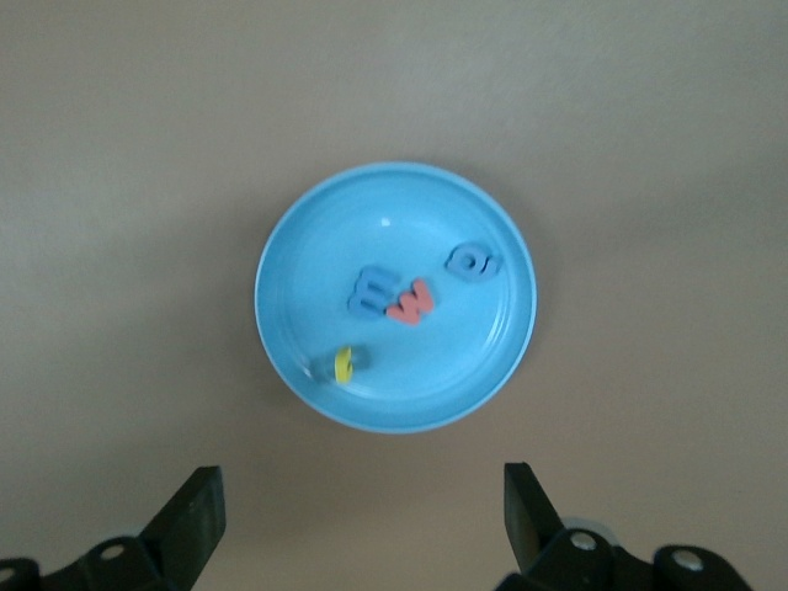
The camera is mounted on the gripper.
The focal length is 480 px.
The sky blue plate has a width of 19.7 centimetres.
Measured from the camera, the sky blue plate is 34.1 centimetres away.
